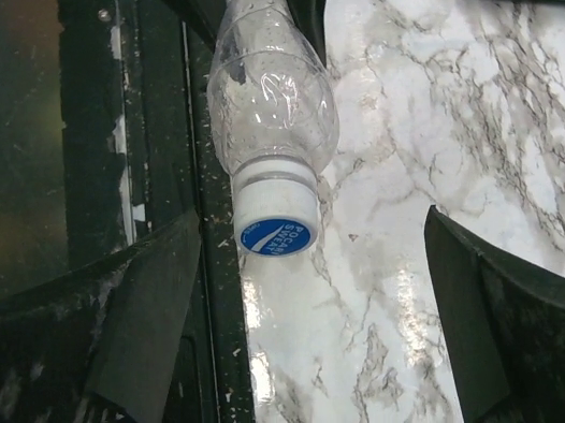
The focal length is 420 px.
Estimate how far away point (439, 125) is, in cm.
40.8
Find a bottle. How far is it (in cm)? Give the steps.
Position in the image: (270, 98)
Opposite edges: (209, 102), (326, 76)
Size in the image = sqrt((326 - 209)^2 + (102 - 76)^2) = 120 px
Actual size ≈ 4.9 cm
Distance = focal length * actual size / size in the image = 420 * 4.9 / 120 = 17.1 cm
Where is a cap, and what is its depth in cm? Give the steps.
Position in the image: (275, 189)
Opposite edges: (275, 159), (275, 256)
Size in the image = 256 - 159 = 97 px
Actual size ≈ 3.6 cm
Distance = focal length * actual size / size in the image = 420 * 3.6 / 97 = 15.6 cm
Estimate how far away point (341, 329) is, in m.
0.381
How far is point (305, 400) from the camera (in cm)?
37.2
